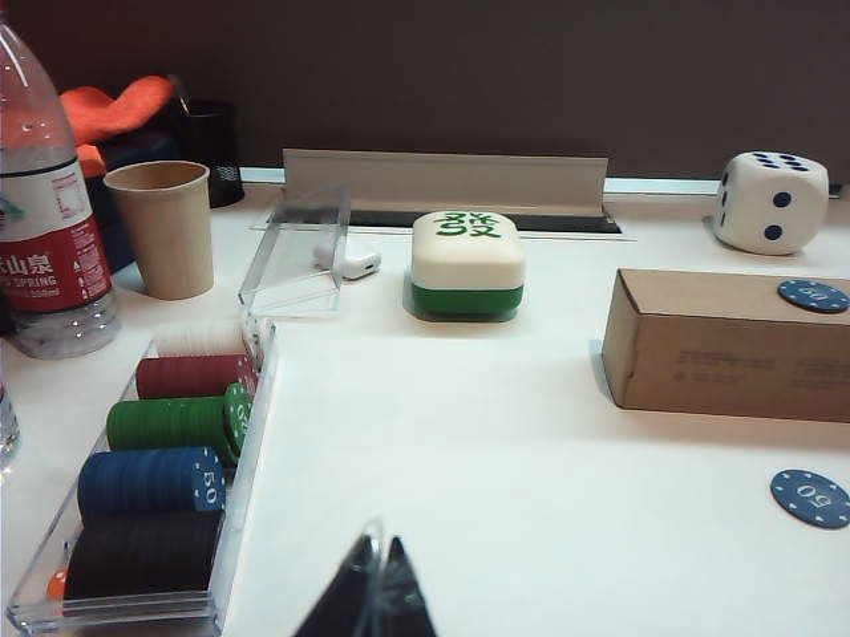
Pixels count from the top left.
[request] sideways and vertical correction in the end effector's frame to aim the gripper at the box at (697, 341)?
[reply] right: 15.8 cm / down: 10.0 cm
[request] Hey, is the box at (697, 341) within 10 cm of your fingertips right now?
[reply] no
